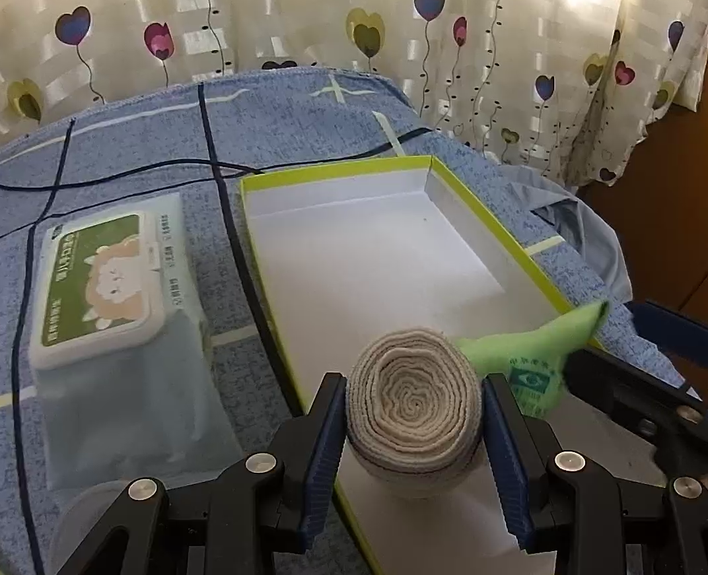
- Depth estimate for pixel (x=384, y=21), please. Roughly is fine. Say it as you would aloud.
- Forty-six centimetres.
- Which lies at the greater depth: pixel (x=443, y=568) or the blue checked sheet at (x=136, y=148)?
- The blue checked sheet at (x=136, y=148).
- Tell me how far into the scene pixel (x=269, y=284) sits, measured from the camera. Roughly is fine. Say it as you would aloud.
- Twenty-four centimetres.
